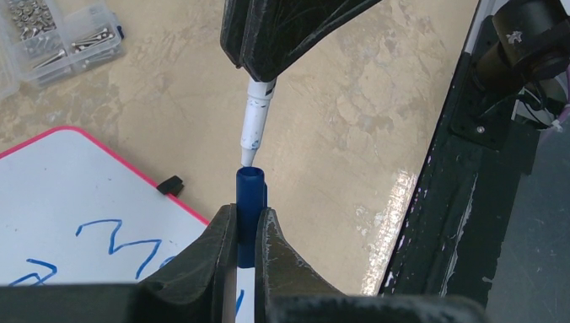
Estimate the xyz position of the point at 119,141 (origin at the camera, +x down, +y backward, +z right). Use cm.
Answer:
(-2.6, -44.9, -21.1)

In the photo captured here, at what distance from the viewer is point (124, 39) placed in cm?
49.2

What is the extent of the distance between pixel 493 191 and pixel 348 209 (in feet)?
0.594

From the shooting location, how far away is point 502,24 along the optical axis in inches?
15.86

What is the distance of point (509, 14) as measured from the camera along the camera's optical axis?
1.285ft

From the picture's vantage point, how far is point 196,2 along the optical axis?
516 millimetres

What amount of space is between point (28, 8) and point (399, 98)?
1.747ft

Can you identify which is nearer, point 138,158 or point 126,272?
point 126,272

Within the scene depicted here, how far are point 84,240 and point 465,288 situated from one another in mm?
409

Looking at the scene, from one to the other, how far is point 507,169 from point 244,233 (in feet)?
1.437

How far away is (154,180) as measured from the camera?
1.438ft

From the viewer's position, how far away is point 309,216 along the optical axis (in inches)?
17.30

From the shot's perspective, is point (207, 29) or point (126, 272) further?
point (207, 29)

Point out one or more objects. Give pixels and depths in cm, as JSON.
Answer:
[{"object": "marker", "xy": [255, 115], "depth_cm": 13.1}, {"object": "blue cap", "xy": [251, 196], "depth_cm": 13.8}]

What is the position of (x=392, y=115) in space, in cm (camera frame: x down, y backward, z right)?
(-6.1, -48.5, 14.1)

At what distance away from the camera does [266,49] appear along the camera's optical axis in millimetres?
113

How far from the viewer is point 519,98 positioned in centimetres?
48.5
